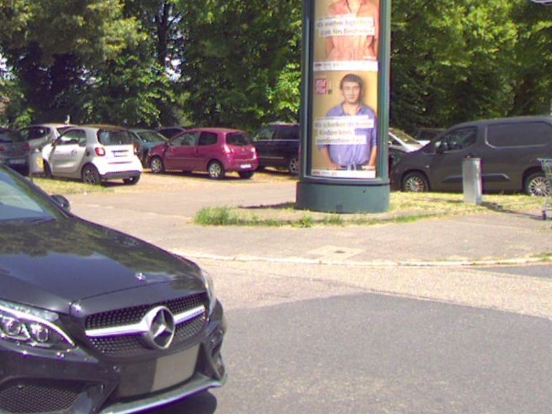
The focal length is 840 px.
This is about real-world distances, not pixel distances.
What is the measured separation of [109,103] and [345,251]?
30.3m

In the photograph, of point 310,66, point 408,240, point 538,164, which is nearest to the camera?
point 408,240

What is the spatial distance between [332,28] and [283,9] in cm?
1770

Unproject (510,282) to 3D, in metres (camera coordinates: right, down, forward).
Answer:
(2.31, 0.72, 9.74)

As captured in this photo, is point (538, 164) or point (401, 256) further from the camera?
point (538, 164)

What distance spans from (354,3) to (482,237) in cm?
413

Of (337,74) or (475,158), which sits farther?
(475,158)

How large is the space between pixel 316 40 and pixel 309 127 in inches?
56.2

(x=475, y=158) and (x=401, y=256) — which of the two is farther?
(x=475, y=158)

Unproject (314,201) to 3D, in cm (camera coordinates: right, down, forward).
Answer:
(58, -9, 1471)

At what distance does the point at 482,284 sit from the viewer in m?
9.52

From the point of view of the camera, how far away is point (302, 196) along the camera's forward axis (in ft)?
49.1

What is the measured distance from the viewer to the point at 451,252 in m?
12.0

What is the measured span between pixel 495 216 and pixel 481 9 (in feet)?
96.0

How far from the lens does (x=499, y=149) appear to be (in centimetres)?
2023

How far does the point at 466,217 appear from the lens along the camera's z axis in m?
14.9

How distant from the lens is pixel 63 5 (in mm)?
22592

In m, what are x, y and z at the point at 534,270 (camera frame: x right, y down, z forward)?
(2.81, 0.66, 10.75)

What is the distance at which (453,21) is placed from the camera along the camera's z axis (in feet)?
139

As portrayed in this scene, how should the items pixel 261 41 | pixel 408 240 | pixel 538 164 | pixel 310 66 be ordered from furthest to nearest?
pixel 261 41
pixel 538 164
pixel 310 66
pixel 408 240

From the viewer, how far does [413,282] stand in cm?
954

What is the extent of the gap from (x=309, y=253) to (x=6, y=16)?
12.1 metres

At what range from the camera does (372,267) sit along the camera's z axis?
10.6m
